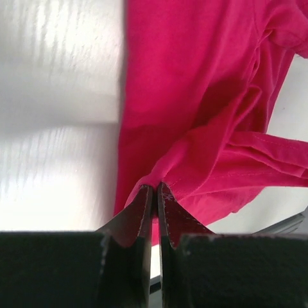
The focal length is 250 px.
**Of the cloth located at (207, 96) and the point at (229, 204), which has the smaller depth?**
The cloth located at (207, 96).

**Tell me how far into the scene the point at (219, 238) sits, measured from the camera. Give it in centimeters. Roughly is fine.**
3 cm.

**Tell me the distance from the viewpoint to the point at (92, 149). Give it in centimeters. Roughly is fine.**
17 cm.

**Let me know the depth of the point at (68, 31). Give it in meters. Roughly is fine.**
0.12 m.

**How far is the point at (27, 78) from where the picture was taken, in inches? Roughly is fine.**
5 in.

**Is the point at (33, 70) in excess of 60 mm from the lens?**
Yes.

